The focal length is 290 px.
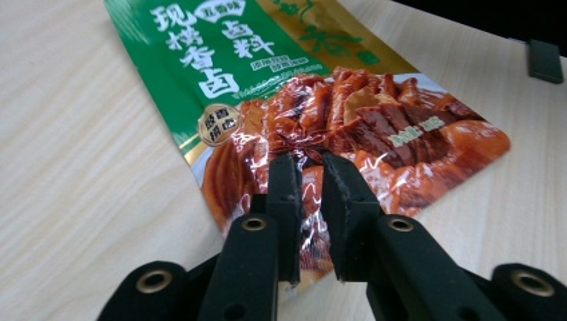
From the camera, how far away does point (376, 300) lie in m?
0.071

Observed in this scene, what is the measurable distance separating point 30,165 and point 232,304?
160 millimetres

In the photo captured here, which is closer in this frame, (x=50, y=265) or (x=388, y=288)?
(x=388, y=288)

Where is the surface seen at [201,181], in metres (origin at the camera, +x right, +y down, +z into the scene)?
(-0.041, 0.010, 0.146)

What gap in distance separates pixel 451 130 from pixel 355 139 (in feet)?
0.200

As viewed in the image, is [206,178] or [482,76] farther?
[482,76]

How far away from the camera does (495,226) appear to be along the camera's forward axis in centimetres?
14.3

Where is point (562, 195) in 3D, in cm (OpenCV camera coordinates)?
(14.9, 1.9, 15.5)

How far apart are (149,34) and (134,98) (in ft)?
0.165

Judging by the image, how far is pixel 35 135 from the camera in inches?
6.20

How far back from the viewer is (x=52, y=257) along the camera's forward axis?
0.126m

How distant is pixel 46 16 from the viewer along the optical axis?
21.1 cm

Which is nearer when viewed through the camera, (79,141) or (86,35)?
(79,141)

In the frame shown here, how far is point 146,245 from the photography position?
130mm

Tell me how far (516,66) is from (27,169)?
31.5cm

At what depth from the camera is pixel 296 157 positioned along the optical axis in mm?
146

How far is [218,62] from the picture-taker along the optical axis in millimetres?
181

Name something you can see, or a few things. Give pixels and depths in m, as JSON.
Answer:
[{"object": "pouch", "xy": [348, 114], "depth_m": 0.162}, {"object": "black clamp", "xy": [544, 60], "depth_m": 0.209}]
